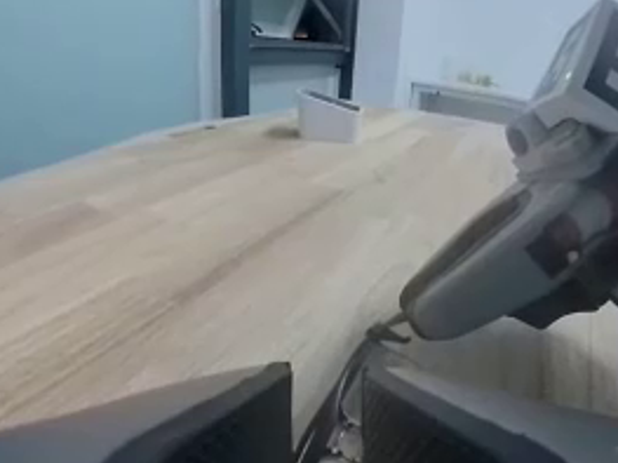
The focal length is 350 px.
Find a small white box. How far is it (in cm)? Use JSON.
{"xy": [330, 111], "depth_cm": 66.6}
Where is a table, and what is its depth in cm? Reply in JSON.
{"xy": [41, 259], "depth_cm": 25.5}
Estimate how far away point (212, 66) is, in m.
1.21
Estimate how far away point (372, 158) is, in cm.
59.8
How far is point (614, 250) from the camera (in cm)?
14.4
